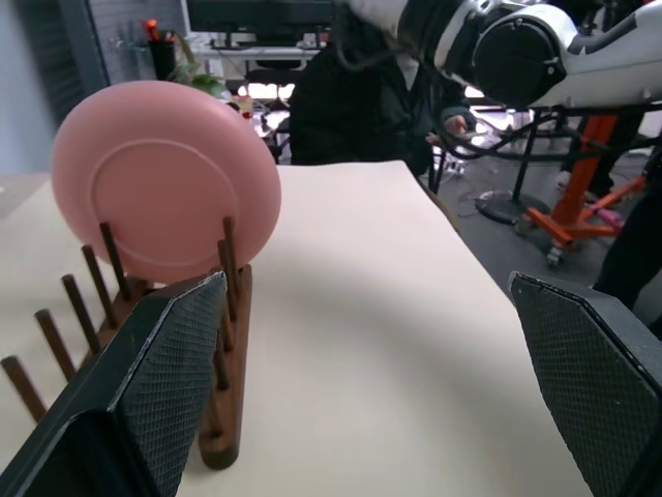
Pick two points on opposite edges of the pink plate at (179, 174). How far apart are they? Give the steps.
True size: about 17.9 cm
Opposite edges: (58, 205), (269, 152)
Size in pixels = sqrt((269 - 58)^2 + (205 - 152)^2) = 218 px
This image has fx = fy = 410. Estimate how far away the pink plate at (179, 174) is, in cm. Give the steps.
Distance from the camera = focal length * true size / size in pixels = 410 * 17.9 / 218 = 33.7 cm
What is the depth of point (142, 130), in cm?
30.4
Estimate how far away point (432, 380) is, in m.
0.322
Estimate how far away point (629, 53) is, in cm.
26.0
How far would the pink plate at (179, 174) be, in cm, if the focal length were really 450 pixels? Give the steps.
Distance from the camera = focal length * true size / size in pixels = 450 * 17.9 / 218 = 36.9 cm
